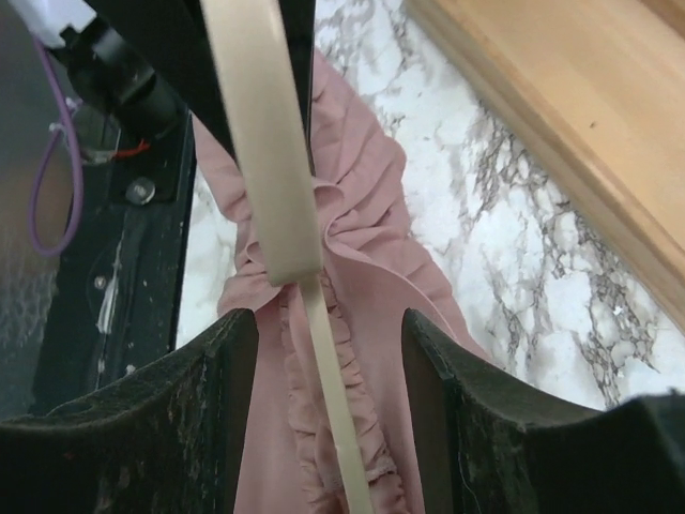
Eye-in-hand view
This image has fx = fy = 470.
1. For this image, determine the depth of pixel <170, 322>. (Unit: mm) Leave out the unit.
436
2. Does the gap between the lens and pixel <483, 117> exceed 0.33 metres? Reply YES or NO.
YES
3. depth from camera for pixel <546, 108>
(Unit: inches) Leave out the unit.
16.7
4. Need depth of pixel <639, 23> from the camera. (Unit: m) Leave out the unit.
0.502
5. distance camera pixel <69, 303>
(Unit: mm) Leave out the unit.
447
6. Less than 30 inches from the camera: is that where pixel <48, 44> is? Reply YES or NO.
YES
